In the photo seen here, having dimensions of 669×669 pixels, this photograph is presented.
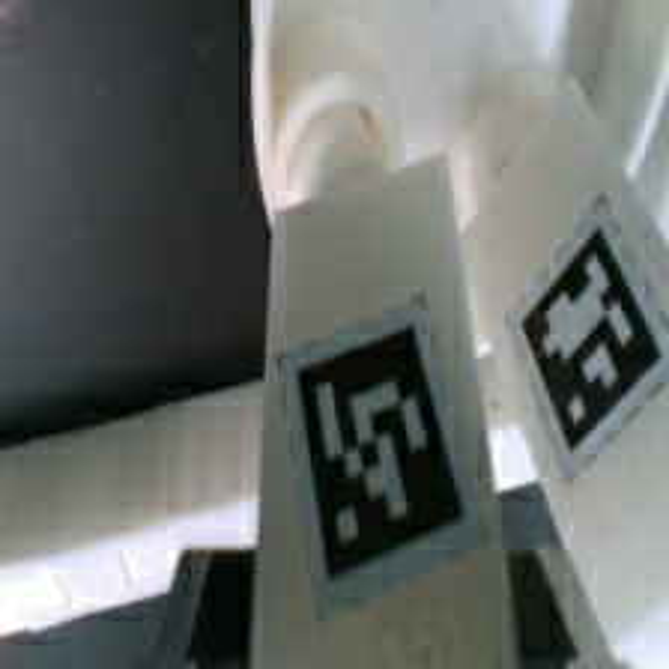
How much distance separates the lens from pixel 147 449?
6.56 inches

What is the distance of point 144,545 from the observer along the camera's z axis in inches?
6.15

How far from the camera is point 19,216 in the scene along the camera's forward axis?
0.14 metres

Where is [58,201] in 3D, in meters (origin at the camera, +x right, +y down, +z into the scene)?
(-0.083, -0.021, 0.140)

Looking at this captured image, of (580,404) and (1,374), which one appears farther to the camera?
(1,374)

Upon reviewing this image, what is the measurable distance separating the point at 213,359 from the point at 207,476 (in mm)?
25

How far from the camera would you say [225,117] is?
0.14 metres

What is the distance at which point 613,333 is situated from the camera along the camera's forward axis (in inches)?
4.11

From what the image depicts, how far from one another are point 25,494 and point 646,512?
182 mm

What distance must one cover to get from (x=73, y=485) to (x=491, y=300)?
5.54 inches

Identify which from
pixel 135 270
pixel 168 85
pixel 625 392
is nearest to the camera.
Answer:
pixel 625 392

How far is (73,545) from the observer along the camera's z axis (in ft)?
0.50

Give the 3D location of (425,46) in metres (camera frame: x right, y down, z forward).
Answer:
(0.022, -0.040, 0.119)

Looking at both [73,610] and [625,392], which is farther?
[73,610]

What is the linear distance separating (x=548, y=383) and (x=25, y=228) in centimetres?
14.8

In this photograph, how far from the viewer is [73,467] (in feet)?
0.54

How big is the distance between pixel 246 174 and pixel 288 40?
4.0cm

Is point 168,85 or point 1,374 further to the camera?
point 1,374

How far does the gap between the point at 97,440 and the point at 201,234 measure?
6.1cm

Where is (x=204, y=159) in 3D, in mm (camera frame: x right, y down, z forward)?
(-41, -29, 142)

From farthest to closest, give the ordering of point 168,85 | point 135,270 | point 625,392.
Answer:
point 135,270 → point 168,85 → point 625,392

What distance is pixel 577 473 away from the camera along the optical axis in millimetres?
103

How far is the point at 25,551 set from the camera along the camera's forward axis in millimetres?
152
